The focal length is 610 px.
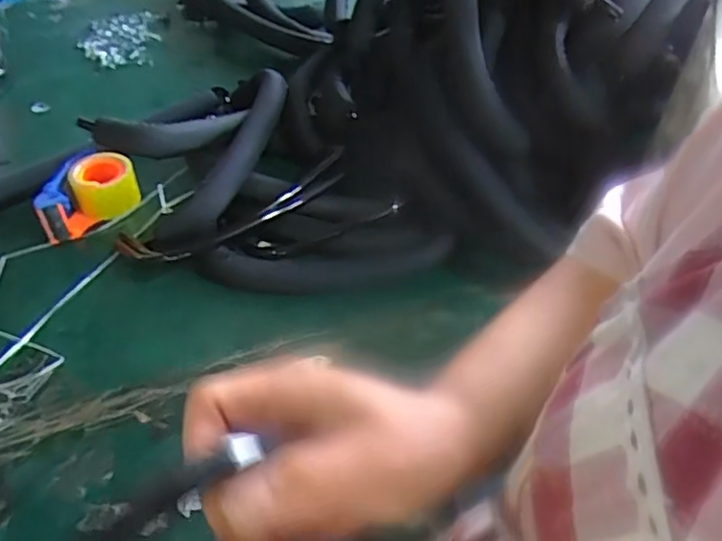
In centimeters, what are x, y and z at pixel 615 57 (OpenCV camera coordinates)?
(36.8, -30.8, 87.8)

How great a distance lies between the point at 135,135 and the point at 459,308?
54.1cm

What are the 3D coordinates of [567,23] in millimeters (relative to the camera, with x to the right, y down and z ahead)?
(292, -349, 858)

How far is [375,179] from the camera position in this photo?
3.948 ft

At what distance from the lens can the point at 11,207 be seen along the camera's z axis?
888mm

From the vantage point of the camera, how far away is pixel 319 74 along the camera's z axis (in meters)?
1.085

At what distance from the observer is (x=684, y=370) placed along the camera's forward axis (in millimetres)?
187

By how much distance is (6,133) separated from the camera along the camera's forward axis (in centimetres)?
94.9

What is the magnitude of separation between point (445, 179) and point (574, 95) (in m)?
0.334

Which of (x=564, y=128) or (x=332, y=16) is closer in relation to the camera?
(x=564, y=128)

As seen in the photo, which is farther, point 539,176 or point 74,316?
point 539,176

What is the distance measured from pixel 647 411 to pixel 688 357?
0.021 m

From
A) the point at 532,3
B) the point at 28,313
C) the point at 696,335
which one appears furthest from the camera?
the point at 532,3

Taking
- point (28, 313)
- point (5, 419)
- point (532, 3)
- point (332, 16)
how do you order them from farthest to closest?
point (332, 16) → point (532, 3) → point (28, 313) → point (5, 419)

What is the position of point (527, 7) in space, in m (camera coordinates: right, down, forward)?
(0.244, -0.386, 0.890)

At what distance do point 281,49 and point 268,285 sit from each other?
0.617 meters

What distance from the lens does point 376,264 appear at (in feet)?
2.996

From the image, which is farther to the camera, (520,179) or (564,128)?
(520,179)

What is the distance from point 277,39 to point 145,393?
2.670ft

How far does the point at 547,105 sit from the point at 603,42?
16.0 centimetres

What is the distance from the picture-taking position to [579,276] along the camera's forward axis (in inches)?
12.81

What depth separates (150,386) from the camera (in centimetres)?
76.5

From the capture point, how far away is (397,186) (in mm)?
1247
